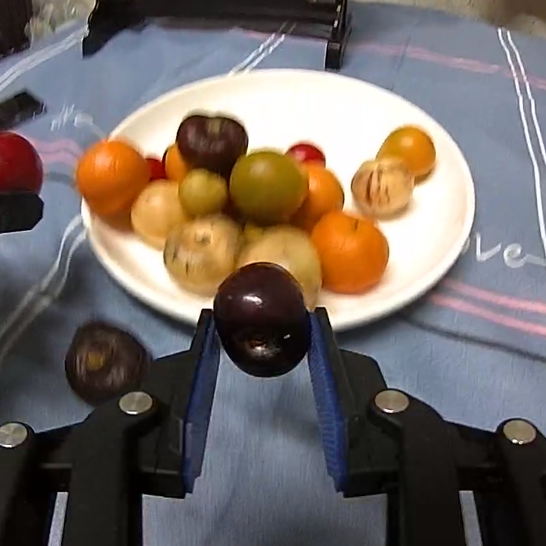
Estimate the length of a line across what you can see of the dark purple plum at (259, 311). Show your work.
Real size ≈ 3.2 cm
Edges: (245, 267), (281, 375)
Size in pixels = √((281 - 245)² + (375 - 267)²) = 114 px
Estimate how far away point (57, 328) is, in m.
0.220
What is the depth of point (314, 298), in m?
0.198
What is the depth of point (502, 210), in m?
0.269
